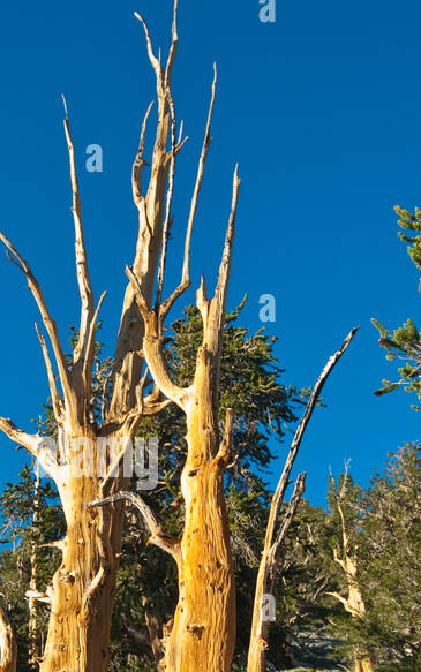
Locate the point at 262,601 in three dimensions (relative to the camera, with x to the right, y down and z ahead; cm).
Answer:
(38, 184, 618)

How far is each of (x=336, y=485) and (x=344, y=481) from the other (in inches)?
87.7

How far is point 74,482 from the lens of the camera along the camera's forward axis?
1023cm

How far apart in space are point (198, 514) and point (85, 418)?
11.8 feet

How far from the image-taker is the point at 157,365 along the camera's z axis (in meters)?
8.87

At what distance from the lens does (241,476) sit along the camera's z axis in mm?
15893

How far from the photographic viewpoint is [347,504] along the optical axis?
96.7 ft

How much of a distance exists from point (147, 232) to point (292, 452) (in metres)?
5.55

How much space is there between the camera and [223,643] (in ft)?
22.6

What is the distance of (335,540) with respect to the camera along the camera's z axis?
2784 cm

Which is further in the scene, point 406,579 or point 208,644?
point 406,579

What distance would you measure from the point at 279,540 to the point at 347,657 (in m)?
16.8

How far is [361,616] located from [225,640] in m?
15.1

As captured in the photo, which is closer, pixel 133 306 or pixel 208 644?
pixel 208 644

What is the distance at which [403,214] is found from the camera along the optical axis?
517 inches

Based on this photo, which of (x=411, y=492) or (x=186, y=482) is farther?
(x=411, y=492)

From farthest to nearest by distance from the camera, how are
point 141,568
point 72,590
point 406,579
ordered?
point 406,579 > point 141,568 > point 72,590

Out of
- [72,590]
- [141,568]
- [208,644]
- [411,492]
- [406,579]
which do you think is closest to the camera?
[208,644]

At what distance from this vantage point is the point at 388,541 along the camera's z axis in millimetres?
23945

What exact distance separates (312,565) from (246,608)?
205 inches

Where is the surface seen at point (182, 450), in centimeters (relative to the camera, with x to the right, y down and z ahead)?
(-46, 196, 1551)

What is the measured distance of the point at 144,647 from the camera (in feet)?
51.2

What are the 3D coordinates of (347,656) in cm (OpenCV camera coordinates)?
(337, 770, 2133)
